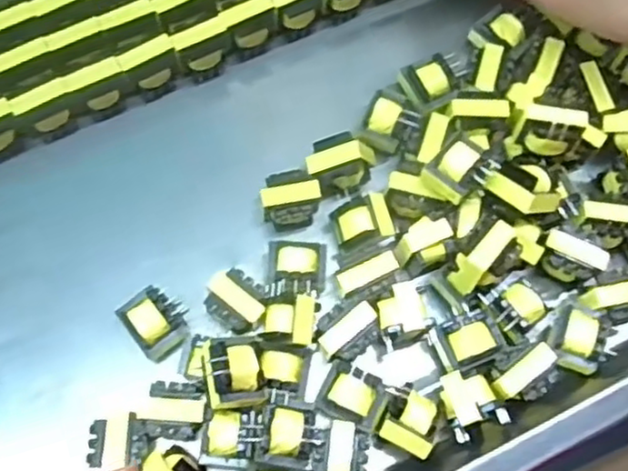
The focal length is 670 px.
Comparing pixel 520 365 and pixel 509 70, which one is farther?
pixel 509 70

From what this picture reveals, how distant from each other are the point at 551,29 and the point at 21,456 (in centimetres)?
29.1

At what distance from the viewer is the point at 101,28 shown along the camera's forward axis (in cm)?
29.2

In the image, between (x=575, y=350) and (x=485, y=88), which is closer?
(x=575, y=350)

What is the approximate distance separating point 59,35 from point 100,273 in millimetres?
105

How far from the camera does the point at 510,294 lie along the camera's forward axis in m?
0.27

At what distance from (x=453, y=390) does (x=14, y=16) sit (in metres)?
0.24

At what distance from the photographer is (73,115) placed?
29.5 cm

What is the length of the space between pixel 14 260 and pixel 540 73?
243mm

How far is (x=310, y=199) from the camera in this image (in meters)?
0.28

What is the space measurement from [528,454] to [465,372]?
3.7cm

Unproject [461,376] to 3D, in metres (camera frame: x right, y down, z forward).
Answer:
(0.055, 0.053, 0.255)

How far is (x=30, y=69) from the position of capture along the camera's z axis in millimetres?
286

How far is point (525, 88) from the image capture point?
30.0 centimetres

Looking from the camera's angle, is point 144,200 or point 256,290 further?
point 144,200

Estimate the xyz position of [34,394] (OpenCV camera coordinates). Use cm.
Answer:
(-11.2, 6.3, 26.5)

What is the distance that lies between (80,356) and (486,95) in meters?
0.21

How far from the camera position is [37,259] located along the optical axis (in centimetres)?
28.4

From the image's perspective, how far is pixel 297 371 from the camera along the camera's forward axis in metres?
0.26

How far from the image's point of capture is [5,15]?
0.941 ft

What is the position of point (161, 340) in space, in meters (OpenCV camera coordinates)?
(-0.060, 0.041, 0.262)
